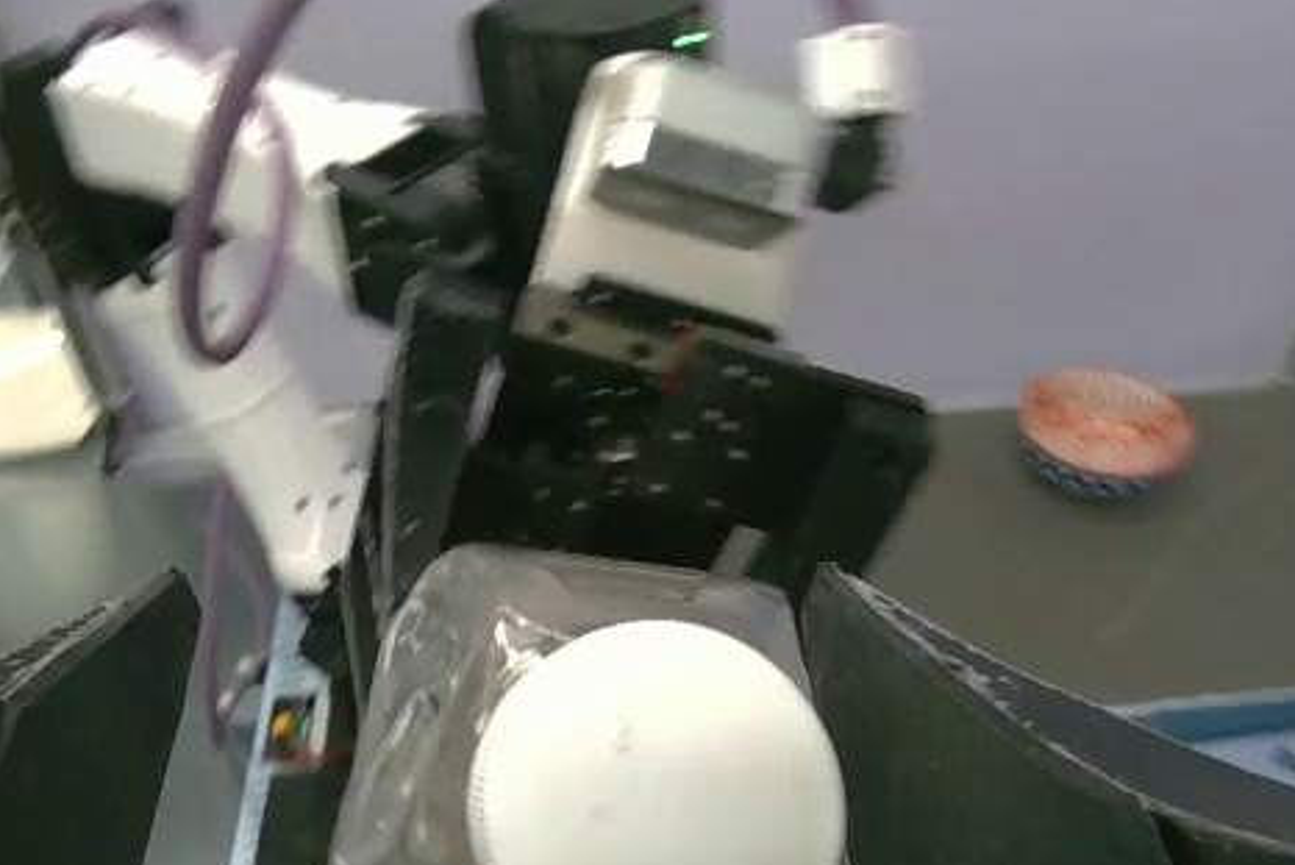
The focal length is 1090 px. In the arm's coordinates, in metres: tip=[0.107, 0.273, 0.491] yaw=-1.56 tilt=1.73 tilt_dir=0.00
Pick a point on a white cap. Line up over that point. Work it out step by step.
White cap: pixel (654, 799)
Spot straight below the gripper: (507, 671)
Error right in the image ≈ 0.018 m
Error up in the image ≈ -0.038 m
Image right, in the arm's axes = (cos(yaw), sin(yaw)) = (cos(-1.56), sin(-1.56)) = (0.011, -1.000)
Image up, in the arm's axes = (-sin(yaw), cos(yaw)) = (1.000, 0.011)
Move = error right * image right + error up * image up = 0.018 * (0.011, -1.000) + (-0.038) * (1.000, 0.011) = (-0.038, -0.018) m
New position = tip + move = (0.107, 0.273) + (-0.038, -0.018) = (0.069, 0.255) m
Distance to move = sqrt((-0.038)^2 + (-0.018)^2) = 0.042 m
Lined up before the move (within 0.02 m)? 0.042 >= 0.02, so no
